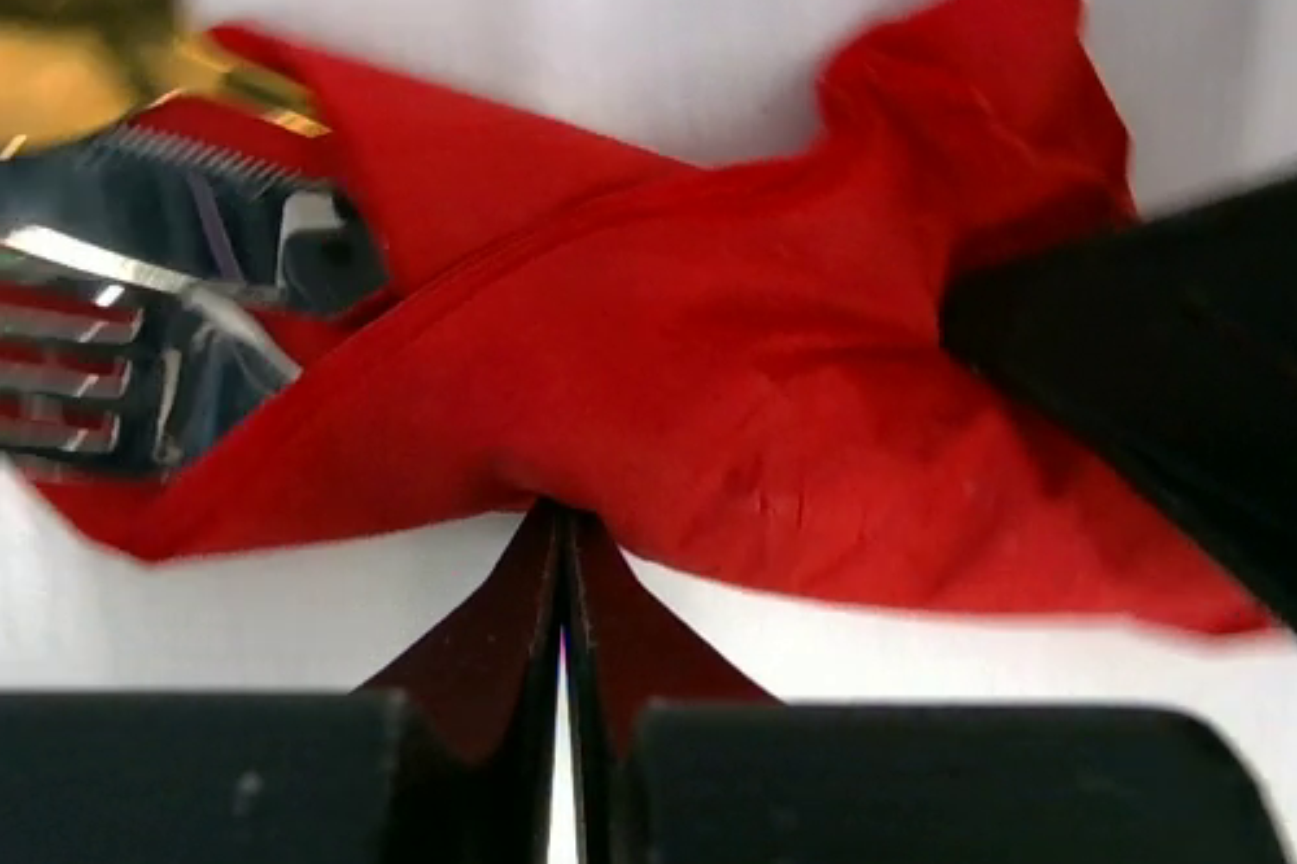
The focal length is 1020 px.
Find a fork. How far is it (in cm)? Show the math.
Position in the image: (76, 359)
Endpoints: (10, 454), (28, 234)
Size in the image = √((28 − 10)² + (454 − 234)²) = 221 px
Real size ≈ 2.9 cm
Depth = focal length × real size ÷ size in the image = 1020 × 2.9 ÷ 221 = 13.4 cm
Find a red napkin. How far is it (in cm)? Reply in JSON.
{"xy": [675, 351], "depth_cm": 13.4}
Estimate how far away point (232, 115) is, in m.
0.12
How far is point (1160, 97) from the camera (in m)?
0.15
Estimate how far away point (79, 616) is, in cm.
13.9
